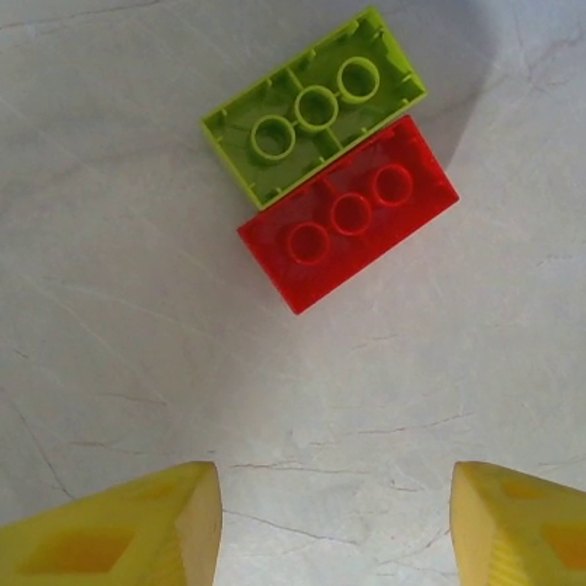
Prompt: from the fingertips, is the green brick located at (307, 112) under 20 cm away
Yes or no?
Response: Yes

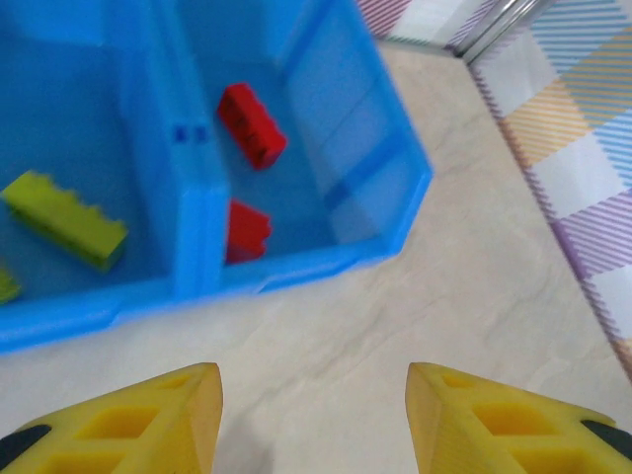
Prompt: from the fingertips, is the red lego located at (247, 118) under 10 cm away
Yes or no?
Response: No

